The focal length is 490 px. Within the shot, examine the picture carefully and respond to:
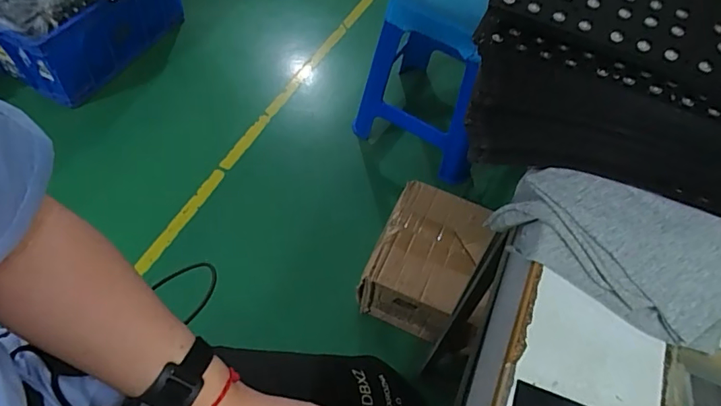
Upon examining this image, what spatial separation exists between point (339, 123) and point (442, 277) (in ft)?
2.295

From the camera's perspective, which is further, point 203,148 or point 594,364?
point 203,148

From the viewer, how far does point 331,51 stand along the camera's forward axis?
178.6 centimetres

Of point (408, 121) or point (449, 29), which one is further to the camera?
point (408, 121)

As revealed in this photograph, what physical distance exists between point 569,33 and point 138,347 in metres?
0.413

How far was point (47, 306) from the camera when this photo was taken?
1.205 ft

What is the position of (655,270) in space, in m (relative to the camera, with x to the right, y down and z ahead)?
(0.188, 0.043, 0.312)

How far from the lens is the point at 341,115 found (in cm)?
158.5

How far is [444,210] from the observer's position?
1.152 m

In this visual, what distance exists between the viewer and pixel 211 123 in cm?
172.1

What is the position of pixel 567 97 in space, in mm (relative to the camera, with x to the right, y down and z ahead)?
(158, -81, 375)

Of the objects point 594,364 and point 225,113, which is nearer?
point 594,364

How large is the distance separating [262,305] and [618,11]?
116.2 centimetres

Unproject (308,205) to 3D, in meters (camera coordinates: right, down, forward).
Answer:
(-0.155, 0.007, 1.471)

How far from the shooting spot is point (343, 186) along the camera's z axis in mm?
1484

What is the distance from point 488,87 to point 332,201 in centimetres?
110.4

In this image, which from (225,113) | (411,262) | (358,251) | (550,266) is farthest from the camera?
(225,113)

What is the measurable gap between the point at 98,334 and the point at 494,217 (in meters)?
0.322

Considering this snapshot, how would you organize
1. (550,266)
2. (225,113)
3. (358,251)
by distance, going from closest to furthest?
(550,266)
(358,251)
(225,113)

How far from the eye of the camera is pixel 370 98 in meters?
1.431

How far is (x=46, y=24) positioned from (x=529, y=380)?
1436 mm

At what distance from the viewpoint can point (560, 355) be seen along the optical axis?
286 millimetres

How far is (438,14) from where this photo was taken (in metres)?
1.149
